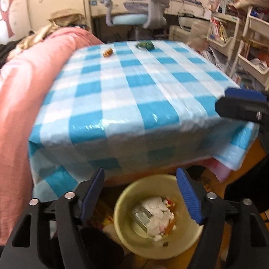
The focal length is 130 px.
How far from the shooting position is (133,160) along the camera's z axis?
25.4 cm

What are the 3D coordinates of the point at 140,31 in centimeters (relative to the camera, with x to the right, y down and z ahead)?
(7.0, -139.9, 140.2)

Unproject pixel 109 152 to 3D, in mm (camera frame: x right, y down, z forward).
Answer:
(-42, 29, 220)

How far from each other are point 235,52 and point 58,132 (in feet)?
3.666

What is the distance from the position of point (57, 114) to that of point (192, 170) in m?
0.522

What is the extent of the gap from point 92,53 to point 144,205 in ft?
1.939

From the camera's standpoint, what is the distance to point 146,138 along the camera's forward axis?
0.207 metres

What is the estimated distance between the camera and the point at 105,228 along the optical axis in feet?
1.203

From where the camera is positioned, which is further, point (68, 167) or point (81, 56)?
point (81, 56)

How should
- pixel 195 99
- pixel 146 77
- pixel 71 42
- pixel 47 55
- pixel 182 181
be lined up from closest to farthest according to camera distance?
pixel 182 181
pixel 195 99
pixel 146 77
pixel 47 55
pixel 71 42

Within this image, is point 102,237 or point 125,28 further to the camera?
point 125,28

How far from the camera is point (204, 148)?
0.910 ft

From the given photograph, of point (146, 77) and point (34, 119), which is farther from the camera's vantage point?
point (146, 77)

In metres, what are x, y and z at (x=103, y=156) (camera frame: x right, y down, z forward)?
(-0.054, 0.038, 0.227)

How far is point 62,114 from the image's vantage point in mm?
209

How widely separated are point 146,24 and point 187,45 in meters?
0.370

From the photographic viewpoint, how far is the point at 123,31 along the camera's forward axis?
4.729 ft

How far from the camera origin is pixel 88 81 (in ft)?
0.916

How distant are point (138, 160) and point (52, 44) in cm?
65.7

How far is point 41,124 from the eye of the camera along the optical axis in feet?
0.638

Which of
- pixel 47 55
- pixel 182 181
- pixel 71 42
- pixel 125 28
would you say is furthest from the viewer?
pixel 125 28

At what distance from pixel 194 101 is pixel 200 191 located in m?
0.187

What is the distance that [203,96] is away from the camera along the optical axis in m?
0.235
